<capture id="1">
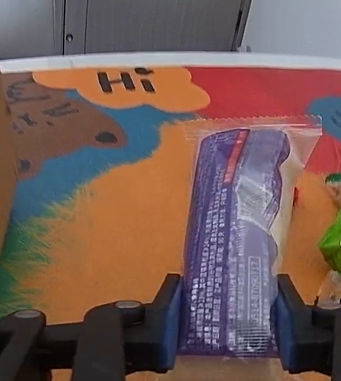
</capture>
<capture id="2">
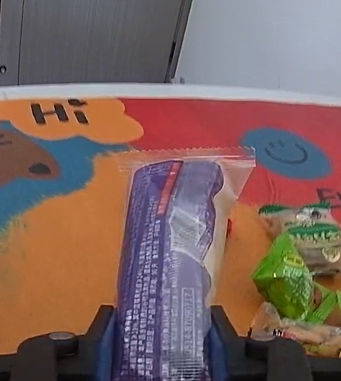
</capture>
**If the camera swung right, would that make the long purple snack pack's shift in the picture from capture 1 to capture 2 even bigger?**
yes

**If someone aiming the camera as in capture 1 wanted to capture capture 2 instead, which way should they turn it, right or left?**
right

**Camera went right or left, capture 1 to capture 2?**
right

